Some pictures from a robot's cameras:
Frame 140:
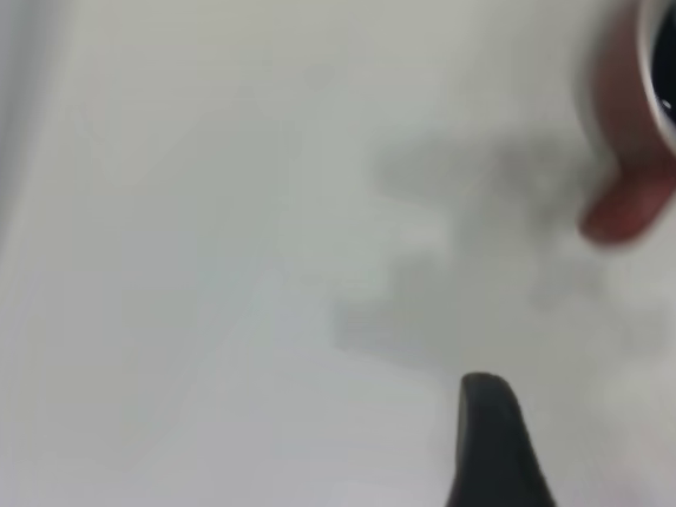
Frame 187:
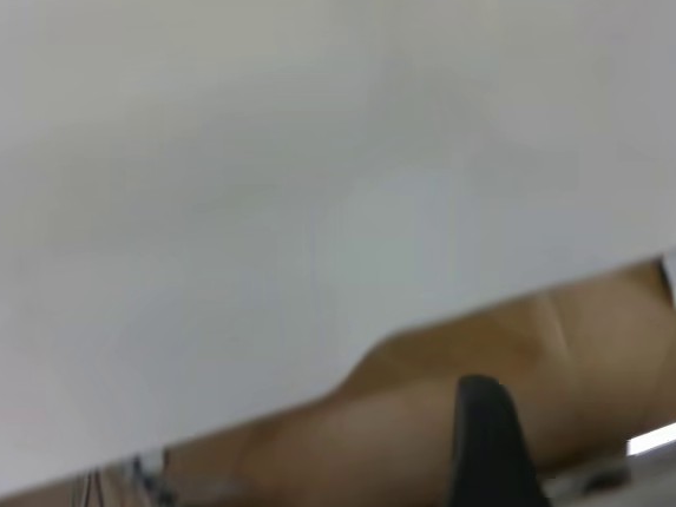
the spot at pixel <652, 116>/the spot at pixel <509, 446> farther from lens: spot at pixel <652, 116>
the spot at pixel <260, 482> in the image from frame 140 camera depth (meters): 0.345
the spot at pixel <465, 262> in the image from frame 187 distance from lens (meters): 0.451
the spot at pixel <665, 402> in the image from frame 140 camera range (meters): 0.314
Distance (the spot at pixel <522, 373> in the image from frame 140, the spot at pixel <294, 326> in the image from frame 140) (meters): 0.105
